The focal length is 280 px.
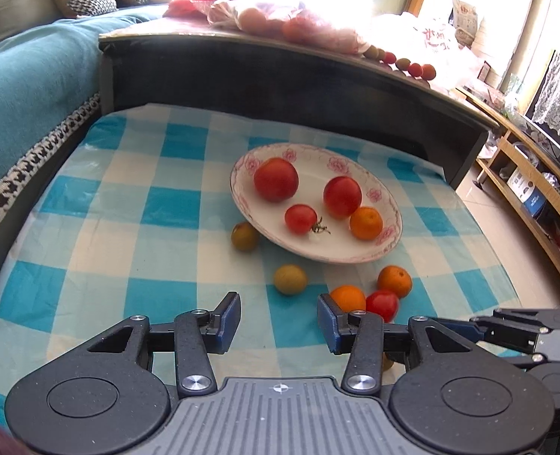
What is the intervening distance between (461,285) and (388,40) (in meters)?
0.534

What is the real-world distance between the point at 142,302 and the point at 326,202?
0.200 metres

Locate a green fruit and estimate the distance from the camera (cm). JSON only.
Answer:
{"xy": [290, 279], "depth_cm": 21.5}

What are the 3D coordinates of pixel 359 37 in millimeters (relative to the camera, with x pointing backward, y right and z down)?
(-330, 116, -281)

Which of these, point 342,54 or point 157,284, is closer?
point 157,284

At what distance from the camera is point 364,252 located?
0.259 meters

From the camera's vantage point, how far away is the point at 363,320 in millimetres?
98

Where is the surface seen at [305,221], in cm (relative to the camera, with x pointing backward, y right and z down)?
(-25.7, 2.3, -0.6)

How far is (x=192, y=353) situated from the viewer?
0.074 m

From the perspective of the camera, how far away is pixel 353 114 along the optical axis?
37.1 cm

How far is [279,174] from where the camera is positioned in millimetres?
272

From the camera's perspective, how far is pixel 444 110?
0.367 metres

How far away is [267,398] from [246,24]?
0.365 m

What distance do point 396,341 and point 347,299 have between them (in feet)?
0.373

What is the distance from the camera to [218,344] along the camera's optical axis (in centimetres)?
9.8

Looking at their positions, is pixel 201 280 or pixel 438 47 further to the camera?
pixel 438 47

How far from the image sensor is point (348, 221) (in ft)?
0.980

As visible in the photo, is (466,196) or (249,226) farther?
(466,196)
